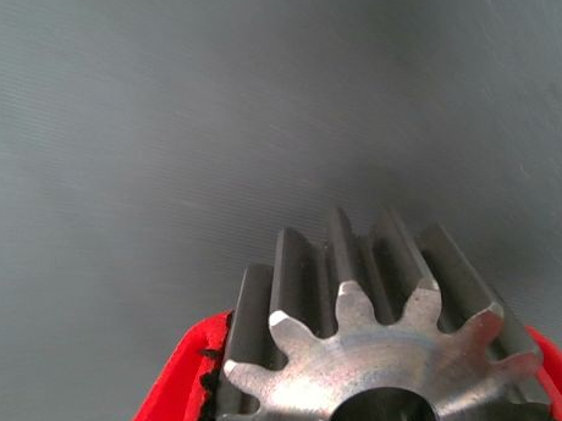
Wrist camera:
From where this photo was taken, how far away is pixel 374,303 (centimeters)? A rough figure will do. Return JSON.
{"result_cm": 6}
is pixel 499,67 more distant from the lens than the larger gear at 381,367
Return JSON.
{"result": true}
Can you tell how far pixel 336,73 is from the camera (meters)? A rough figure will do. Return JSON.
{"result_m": 0.12}
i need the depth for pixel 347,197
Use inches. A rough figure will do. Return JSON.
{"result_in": 5}
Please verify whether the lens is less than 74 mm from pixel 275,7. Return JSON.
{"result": false}
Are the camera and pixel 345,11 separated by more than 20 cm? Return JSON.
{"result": false}
